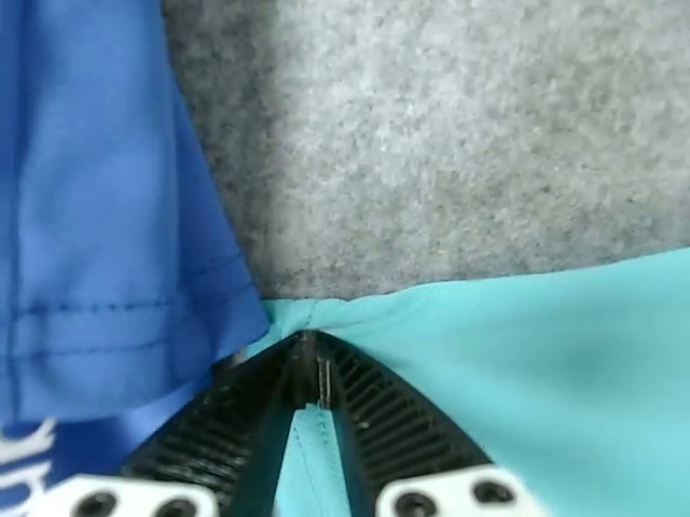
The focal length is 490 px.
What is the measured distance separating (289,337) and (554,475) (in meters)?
0.07

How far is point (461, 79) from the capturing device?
105 mm

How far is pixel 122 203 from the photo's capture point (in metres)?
0.08

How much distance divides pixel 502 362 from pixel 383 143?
5.8 centimetres

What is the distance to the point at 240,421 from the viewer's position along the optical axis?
3.59 inches

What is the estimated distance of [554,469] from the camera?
120 mm

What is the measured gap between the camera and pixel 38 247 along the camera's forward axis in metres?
0.07

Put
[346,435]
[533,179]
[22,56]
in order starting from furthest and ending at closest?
[533,179], [346,435], [22,56]

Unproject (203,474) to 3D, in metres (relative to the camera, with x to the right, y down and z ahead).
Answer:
(-0.021, 0.035, 0.079)

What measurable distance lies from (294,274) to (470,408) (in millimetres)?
54

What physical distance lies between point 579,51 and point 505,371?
0.07m

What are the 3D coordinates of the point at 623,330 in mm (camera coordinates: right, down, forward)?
(66, 17, 113)

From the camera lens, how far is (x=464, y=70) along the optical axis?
10.5 centimetres

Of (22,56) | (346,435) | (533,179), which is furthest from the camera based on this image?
(533,179)

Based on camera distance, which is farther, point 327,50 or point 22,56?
point 327,50

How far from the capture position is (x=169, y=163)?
7.9 cm

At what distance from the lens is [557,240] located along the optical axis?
114 millimetres

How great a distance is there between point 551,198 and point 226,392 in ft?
0.27

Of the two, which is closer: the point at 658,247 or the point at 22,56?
the point at 22,56

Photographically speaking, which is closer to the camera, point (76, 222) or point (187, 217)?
point (76, 222)

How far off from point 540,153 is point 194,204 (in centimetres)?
7.5

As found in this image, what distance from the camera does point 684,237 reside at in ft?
0.37

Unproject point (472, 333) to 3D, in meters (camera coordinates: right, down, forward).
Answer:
(0.033, 0.019, 0.116)
